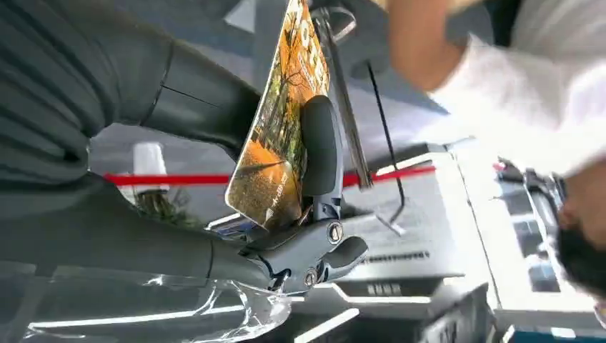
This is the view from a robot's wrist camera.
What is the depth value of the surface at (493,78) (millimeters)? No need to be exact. 471mm.
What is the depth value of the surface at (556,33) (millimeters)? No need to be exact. 530mm.
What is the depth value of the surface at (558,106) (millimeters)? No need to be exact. 484mm.
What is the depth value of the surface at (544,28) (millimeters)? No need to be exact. 552mm.
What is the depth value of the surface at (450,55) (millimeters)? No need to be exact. 469mm.
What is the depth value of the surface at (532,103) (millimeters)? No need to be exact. 484mm.
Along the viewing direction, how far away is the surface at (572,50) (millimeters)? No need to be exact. 506mm.
